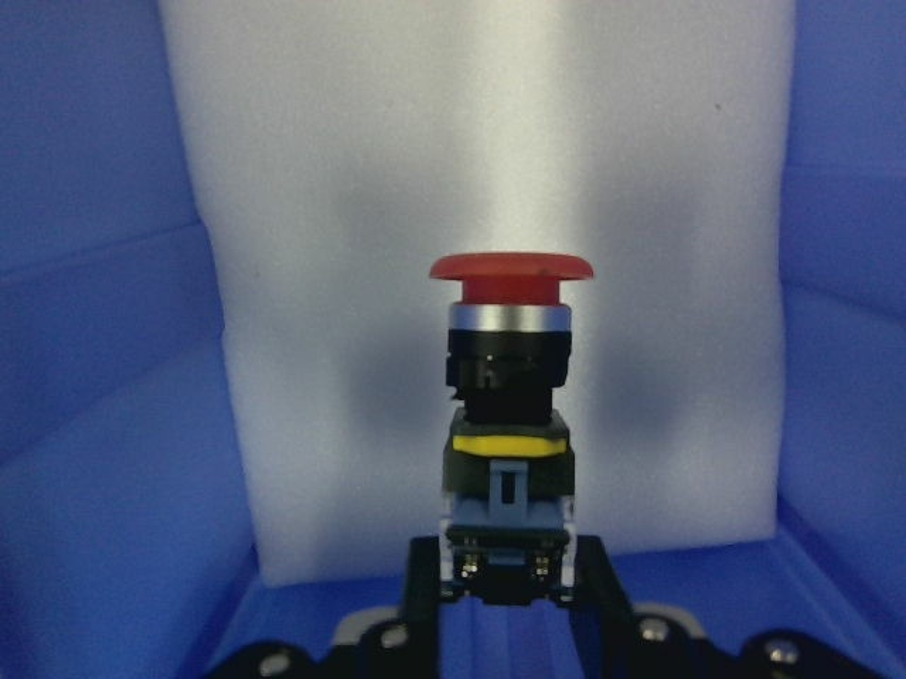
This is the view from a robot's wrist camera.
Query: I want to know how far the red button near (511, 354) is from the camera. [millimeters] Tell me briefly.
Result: It's roughly 139 mm from the lens.
